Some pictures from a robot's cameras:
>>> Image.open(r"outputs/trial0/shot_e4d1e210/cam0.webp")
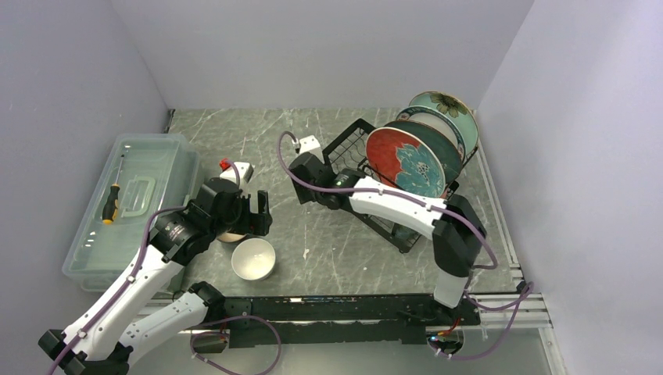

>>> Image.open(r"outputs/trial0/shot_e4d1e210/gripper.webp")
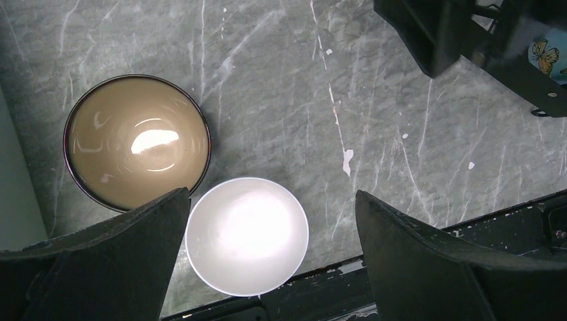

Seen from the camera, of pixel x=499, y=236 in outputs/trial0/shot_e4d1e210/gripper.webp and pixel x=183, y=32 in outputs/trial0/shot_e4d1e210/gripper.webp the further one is pixel x=499, y=236 in outputs/trial0/shot_e4d1e210/gripper.webp.
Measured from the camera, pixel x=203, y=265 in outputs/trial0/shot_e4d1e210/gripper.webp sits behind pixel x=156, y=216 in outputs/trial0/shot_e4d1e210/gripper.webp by 6.6 inches.
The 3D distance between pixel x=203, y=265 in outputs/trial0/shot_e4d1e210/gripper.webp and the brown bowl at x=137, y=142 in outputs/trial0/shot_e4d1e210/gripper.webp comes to 5.6 inches.
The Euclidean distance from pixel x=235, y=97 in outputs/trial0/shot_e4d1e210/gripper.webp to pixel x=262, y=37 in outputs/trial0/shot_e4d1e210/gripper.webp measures 3.0 inches.
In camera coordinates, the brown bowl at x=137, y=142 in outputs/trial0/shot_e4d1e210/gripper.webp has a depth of 11.8 inches.
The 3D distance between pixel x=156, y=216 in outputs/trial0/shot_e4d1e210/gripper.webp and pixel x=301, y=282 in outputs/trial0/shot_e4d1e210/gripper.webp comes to 11.2 inches.
